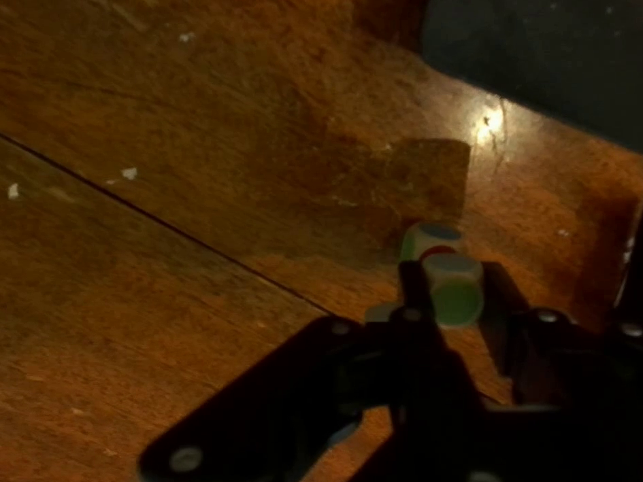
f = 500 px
Prompt: What depth would a depth sensor at the camera report for the surface at column 2, row 131?
Response: 17.1 cm

Prompt: Which one is closer to the lens, the surface at column 165, row 107 or the surface at column 594, row 280, in this image?
Response: The surface at column 165, row 107

Prompt: From this vantage point, how far off is the small rounded block at column 457, row 302?
Response: 15.0 cm

Prompt: The surface at column 86, row 312 is how far from the camera?
Response: 19.9 cm

